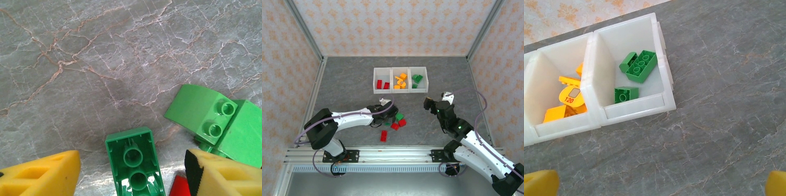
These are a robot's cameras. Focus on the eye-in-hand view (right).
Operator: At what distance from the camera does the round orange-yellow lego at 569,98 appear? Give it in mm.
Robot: 359 mm
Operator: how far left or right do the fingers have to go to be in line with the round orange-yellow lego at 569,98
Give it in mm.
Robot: left 162 mm
